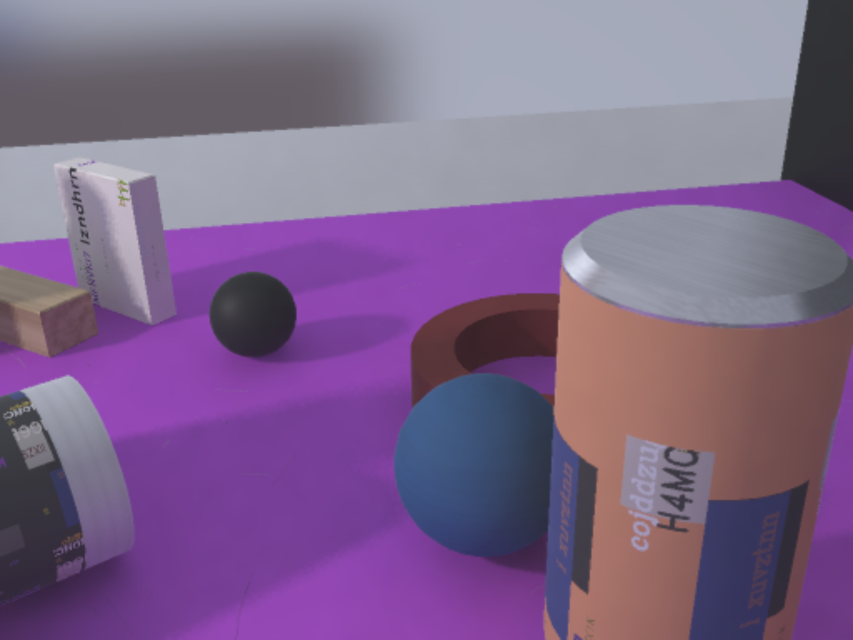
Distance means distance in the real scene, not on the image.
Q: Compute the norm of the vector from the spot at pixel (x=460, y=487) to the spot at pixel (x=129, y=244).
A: 25.1 centimetres
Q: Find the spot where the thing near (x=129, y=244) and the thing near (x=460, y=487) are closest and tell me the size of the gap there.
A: 20.0 centimetres
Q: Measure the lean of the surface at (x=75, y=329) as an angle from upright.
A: 0 degrees
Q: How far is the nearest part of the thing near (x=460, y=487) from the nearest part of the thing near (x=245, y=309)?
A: 12.0 centimetres
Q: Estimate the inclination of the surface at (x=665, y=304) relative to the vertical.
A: 45 degrees
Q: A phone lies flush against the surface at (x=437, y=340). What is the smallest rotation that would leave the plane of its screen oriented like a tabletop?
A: 0 degrees
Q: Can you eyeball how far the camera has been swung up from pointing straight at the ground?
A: 64 degrees
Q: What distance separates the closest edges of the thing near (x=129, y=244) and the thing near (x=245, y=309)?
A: 4.5 centimetres
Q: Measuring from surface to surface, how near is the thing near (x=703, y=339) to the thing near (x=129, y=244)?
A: 26.5 centimetres
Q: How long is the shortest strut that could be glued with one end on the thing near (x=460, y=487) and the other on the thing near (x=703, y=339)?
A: 0.7 centimetres
